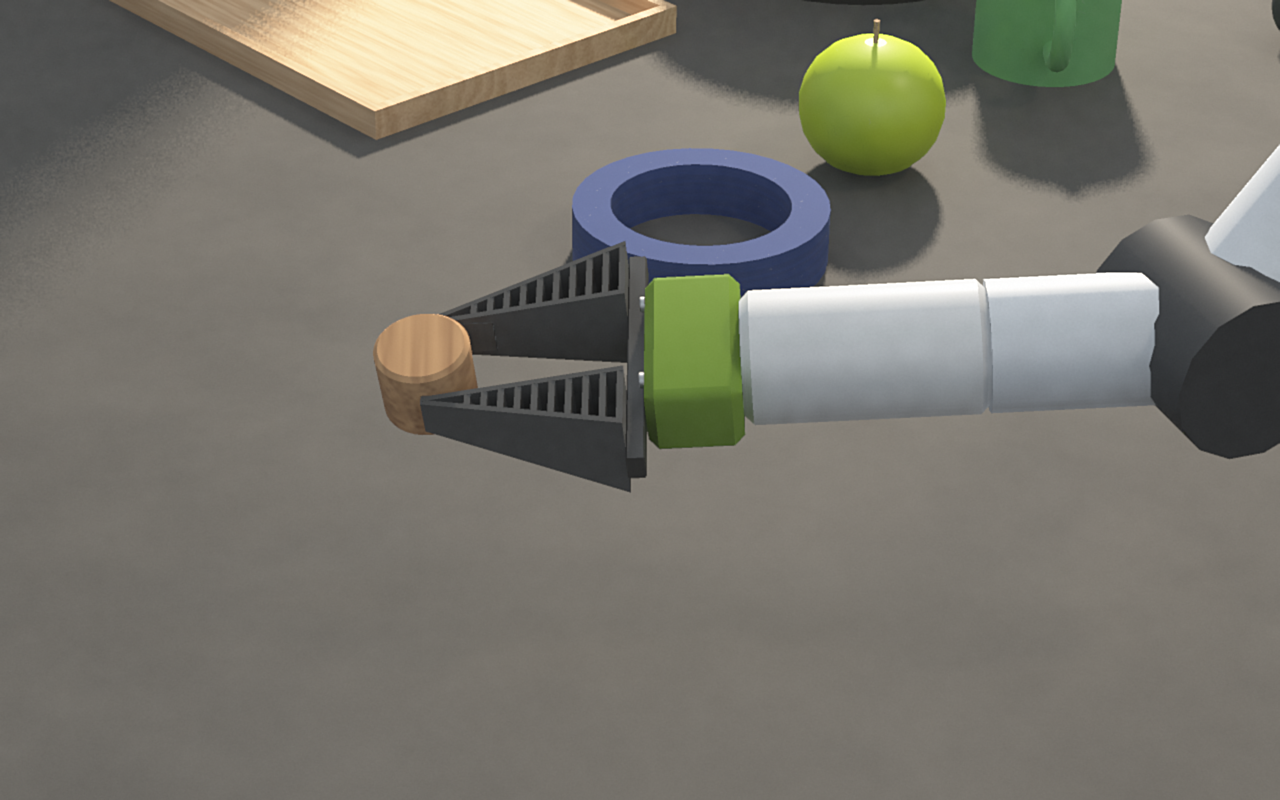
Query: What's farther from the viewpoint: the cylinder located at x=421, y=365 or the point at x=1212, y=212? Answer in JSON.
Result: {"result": "point at x=1212, y=212"}
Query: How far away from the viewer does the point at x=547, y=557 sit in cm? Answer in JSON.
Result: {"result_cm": 90.7}
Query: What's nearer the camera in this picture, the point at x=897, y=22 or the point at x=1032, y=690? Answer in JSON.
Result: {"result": "point at x=1032, y=690"}
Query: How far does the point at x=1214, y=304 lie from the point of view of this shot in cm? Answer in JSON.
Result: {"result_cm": 79.7}
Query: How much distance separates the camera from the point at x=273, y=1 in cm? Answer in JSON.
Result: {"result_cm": 132.8}
